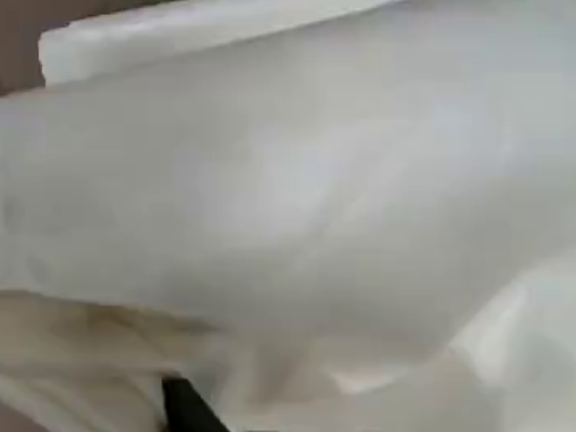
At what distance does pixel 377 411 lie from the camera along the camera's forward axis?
0.884ft

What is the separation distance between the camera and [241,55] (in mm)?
203

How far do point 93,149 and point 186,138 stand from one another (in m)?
0.03

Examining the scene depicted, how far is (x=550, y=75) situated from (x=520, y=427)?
0.534 ft

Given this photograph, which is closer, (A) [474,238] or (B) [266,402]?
(B) [266,402]

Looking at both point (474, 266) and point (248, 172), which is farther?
point (474, 266)

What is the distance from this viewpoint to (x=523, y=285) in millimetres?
277

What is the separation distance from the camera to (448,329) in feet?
0.89

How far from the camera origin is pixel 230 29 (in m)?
0.27

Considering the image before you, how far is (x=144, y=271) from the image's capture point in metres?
0.17

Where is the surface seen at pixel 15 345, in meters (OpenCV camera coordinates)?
(-0.067, 0.032, 0.148)

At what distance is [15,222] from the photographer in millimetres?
156

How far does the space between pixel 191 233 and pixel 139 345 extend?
0.04m

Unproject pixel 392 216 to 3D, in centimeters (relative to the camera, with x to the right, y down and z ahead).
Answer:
(3.3, 0.0, 21.1)

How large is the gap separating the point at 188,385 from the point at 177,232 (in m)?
0.05

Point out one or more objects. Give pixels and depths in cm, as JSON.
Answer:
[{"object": "fabric", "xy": [330, 209], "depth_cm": 19.9}]

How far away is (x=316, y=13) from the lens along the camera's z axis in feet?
0.86

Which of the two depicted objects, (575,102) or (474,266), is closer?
(575,102)
